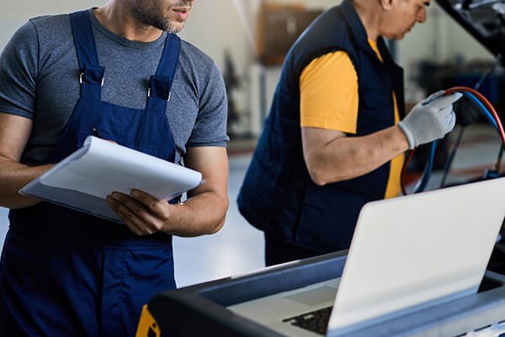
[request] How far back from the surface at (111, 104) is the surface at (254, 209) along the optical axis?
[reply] 0.58 m.
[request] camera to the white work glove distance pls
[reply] 2.40 m.
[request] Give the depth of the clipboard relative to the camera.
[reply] 1.77 m.
